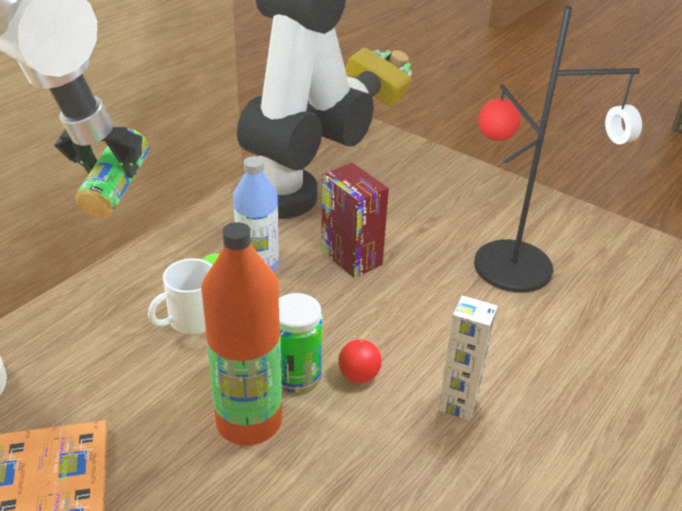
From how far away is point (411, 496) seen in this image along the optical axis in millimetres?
953

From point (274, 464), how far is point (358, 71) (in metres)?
0.838

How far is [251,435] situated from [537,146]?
58.2 centimetres

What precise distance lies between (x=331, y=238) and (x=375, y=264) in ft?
0.277

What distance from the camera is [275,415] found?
3.286ft

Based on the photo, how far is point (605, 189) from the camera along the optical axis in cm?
269.0

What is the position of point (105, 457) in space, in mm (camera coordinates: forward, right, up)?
(984, -295, -254)

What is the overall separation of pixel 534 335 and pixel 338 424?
343mm

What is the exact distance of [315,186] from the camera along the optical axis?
4.655 ft

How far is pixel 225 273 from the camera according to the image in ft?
2.809

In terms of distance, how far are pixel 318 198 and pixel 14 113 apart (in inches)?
23.25

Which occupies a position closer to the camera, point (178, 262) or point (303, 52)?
point (178, 262)

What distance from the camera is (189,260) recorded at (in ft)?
3.827

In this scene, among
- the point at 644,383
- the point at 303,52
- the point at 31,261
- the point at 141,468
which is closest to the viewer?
the point at 141,468

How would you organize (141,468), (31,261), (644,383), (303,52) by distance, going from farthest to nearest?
1. (31,261)
2. (303,52)
3. (644,383)
4. (141,468)

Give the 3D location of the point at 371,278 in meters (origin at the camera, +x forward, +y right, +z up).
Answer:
(1.274, 0.049, -0.037)

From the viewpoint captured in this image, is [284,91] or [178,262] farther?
[284,91]

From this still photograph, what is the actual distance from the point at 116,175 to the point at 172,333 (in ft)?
0.815

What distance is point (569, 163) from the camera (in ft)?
9.233

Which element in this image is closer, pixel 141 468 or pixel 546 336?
pixel 141 468

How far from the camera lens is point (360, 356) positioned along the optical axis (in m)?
1.063

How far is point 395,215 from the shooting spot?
4.639 feet

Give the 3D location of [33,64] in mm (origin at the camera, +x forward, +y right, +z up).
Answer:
(892, -349, 217)
